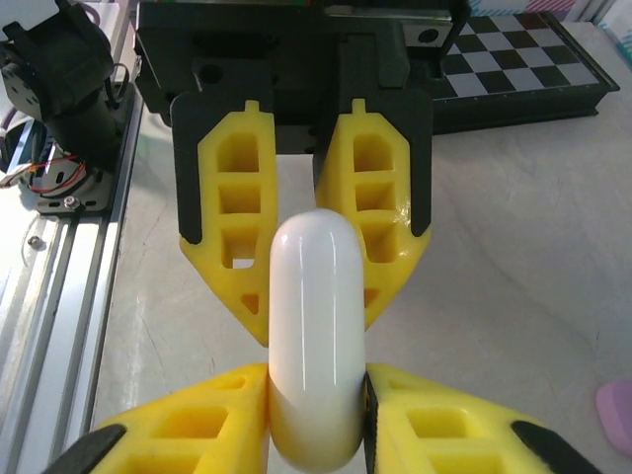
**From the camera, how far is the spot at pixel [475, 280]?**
about 0.384 m

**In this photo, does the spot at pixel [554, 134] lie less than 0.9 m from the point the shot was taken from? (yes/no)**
yes

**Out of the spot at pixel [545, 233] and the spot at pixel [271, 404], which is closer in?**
the spot at pixel [271, 404]

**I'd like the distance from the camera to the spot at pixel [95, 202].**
about 0.397 m

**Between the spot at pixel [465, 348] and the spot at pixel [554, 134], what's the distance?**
about 0.331 m

